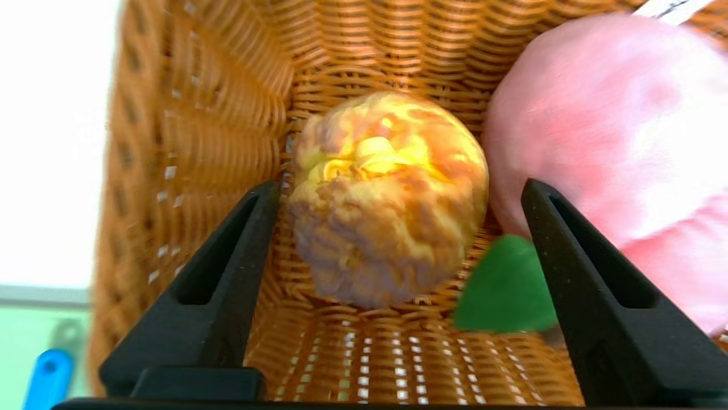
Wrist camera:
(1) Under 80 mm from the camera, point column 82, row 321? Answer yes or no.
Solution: no
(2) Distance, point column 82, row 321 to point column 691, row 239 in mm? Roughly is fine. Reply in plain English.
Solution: Looks like 259 mm.
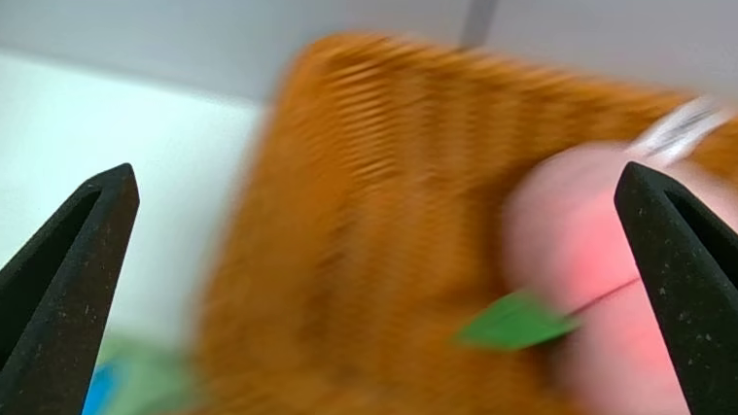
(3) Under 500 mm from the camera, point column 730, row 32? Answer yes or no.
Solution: yes
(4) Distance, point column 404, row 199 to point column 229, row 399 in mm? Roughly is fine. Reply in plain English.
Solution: Looks like 170 mm.
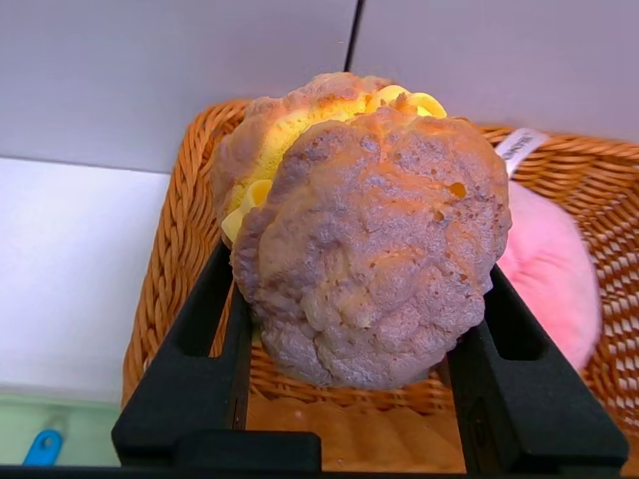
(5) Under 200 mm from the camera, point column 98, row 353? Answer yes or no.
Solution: no
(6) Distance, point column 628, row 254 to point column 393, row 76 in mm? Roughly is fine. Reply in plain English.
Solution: Looks like 188 mm.
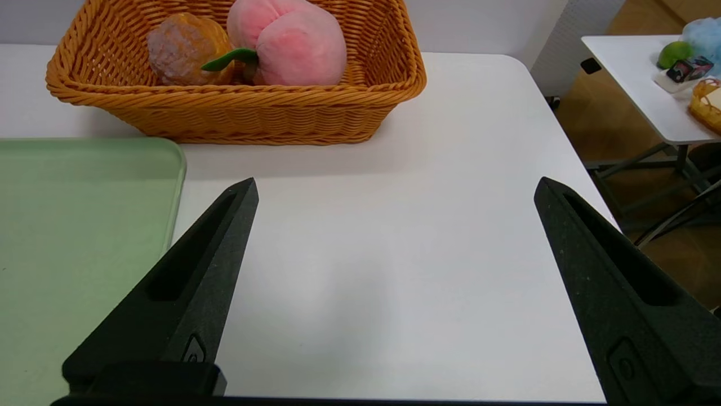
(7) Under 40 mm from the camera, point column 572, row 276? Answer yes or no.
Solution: no
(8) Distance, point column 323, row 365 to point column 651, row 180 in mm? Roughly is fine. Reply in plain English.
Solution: Looks like 1735 mm.
